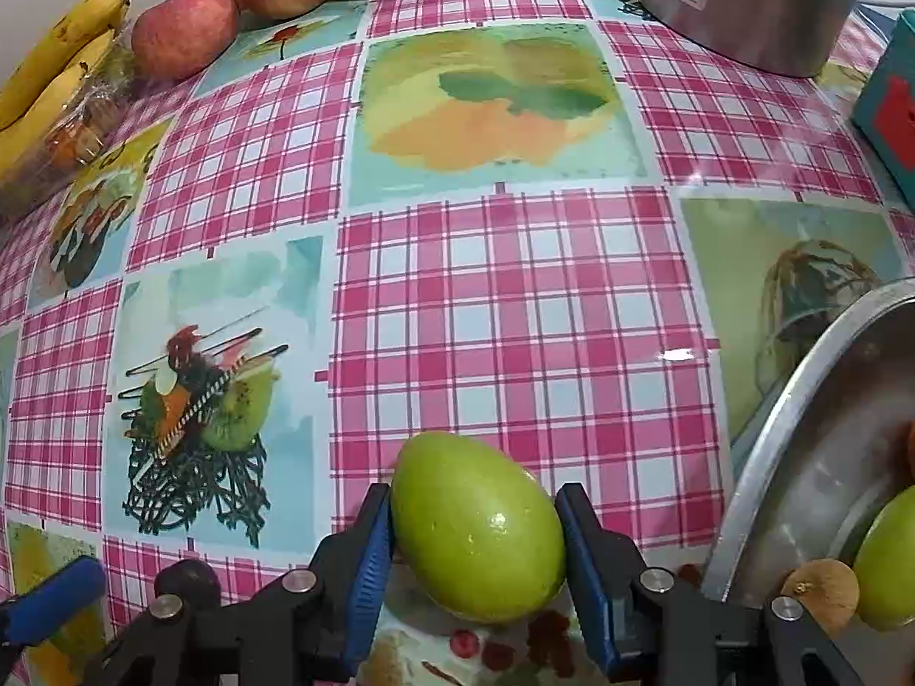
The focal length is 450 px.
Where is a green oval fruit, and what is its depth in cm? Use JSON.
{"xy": [480, 534], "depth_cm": 9.3}
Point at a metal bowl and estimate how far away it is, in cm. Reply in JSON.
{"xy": [824, 467], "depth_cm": 11.6}
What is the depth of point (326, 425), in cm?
14.3
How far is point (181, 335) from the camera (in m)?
0.161
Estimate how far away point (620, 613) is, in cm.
6.8
